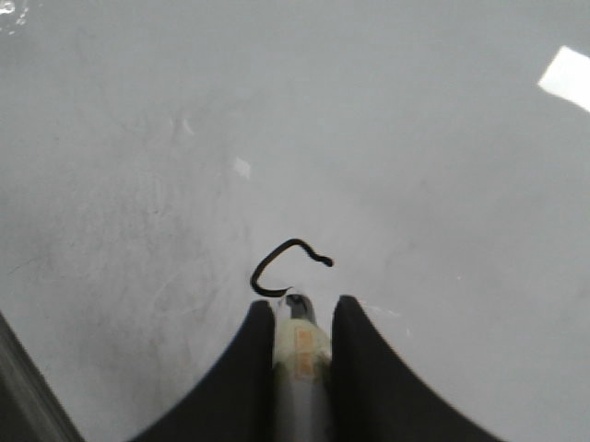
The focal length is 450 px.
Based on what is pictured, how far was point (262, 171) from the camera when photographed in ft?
0.70

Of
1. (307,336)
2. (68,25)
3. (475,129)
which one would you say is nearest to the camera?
(307,336)

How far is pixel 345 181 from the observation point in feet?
0.69

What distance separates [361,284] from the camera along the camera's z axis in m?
0.20

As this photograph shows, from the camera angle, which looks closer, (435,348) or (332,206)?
(435,348)

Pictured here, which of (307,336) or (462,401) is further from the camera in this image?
(462,401)

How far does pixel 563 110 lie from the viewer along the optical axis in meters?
0.20

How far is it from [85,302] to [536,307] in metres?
0.21

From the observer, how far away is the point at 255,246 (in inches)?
8.26

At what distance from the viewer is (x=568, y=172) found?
190 mm

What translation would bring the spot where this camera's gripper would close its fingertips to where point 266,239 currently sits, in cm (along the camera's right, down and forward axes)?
(-1.5, -1.9, 9.1)

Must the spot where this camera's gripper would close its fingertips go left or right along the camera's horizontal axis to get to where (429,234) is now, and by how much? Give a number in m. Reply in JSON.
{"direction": "right", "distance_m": 0.056}

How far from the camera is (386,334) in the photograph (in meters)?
0.19

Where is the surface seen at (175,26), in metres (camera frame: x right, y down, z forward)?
(-0.067, -0.100, 0.246)

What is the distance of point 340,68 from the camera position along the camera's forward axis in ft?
0.72

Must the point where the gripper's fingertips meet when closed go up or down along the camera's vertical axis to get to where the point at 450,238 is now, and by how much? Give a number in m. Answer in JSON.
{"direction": "up", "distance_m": 0.020}

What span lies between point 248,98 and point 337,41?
0.171 feet

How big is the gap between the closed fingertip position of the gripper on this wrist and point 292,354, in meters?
0.02

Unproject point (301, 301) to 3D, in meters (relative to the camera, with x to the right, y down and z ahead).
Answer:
(0.001, 0.040, 0.202)

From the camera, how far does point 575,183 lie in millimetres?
189

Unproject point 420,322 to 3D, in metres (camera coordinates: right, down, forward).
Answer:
(0.051, 0.047, 0.190)

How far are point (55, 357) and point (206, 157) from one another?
5.18 inches

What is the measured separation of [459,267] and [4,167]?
0.843 feet

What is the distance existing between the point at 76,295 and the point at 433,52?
216mm

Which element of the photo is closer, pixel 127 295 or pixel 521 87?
pixel 521 87

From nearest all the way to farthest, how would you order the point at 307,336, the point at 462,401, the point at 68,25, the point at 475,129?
the point at 307,336 → the point at 462,401 → the point at 475,129 → the point at 68,25

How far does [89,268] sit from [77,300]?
1.8 cm
